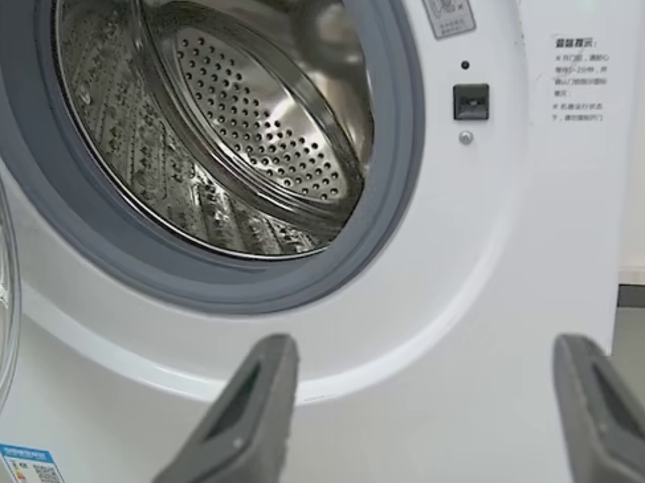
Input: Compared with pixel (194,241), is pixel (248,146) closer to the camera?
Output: Nope
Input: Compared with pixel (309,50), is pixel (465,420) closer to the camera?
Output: Yep
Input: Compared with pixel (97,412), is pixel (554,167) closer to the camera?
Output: Yep
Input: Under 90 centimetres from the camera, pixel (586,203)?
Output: Yep
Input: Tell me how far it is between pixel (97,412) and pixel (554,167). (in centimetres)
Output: 47.4
